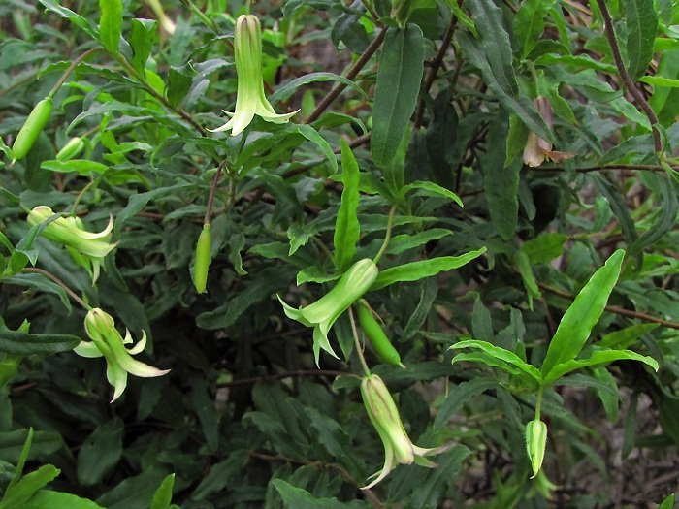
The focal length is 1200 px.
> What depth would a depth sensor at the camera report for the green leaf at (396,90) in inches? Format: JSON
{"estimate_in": 12.6}
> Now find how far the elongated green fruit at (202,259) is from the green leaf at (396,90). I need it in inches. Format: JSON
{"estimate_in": 2.8}
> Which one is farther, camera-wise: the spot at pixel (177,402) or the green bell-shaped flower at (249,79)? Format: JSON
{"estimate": "spot at pixel (177,402)"}
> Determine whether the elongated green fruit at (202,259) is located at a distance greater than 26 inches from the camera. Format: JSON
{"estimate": false}
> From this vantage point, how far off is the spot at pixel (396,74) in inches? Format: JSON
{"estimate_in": 12.7}
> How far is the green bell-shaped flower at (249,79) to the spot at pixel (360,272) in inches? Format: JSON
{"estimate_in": 2.3}
